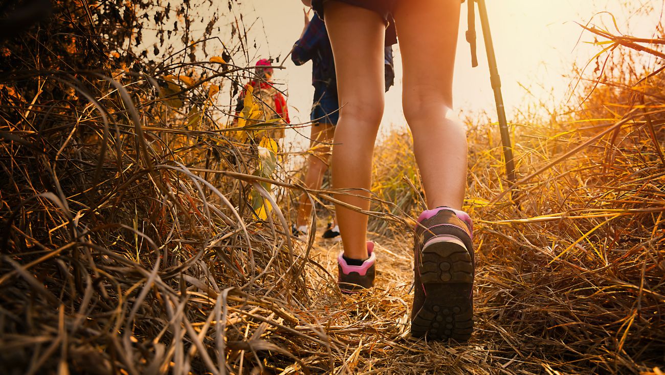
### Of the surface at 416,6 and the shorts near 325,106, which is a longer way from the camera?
The shorts near 325,106

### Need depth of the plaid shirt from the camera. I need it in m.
2.74 metres

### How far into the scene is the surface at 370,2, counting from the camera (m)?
1.69 metres

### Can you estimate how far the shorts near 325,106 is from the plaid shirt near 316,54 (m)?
0.48 metres

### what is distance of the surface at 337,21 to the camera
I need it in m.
1.72 metres

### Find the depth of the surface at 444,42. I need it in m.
1.62 metres

